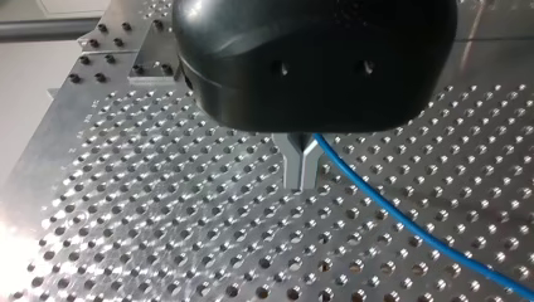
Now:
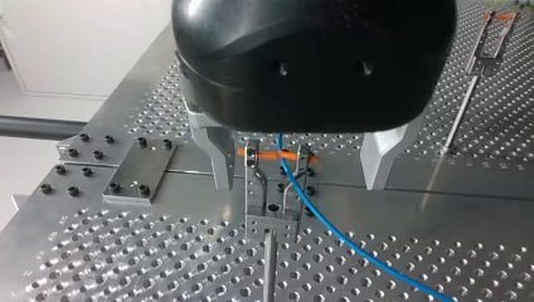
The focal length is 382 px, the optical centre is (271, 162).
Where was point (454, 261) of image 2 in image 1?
[491, 103]
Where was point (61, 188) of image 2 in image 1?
[88, 76]
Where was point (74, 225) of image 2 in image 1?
[106, 107]
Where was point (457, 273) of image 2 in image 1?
[495, 115]
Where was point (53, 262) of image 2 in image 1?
[92, 139]
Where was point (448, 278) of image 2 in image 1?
[485, 120]
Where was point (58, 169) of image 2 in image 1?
[82, 59]
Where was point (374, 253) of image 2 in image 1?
hidden
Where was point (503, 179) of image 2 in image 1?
out of view
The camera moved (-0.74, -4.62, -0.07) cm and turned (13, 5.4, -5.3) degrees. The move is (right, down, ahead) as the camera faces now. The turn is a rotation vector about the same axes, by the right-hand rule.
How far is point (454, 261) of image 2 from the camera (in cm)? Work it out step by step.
In image 1: (491, 103)
Lens distortion: small
Corrected for the turn = (491, 103) rotated by (-13, -5.4, 5.3) degrees = (445, 209)
Shift in y = 209 - 261 = -52 px
Pixels from centre = 209 - 162 = 47 px
Depth = (focal length * move down - pixels from centre * move ahead) / shift = (382 * (-4.62) - 47 * (-0.07)) / (-52) = (-1764.84 - (-3.29)) / (-52) = -1761.55 / (-52) = 33.9 cm
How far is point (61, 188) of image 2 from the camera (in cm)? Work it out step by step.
In image 1: (88, 76)
Lens distortion: small
Corrected for the turn = (88, 76) rotated by (-13, -5.4, 5.3) degrees = (53, 144)
Shift in y = 144 - 188 = -44 px
Pixels from centre = 144 - 162 = -18 px
Depth = (focal length * move down - pixels from centre * move ahead) / shift = (382 * (-4.62) - (-18) * (-0.07)) / (-44) = (-1764.84 - 1.26) / (-44) = -1766.1 / (-44) = 40.1 cm
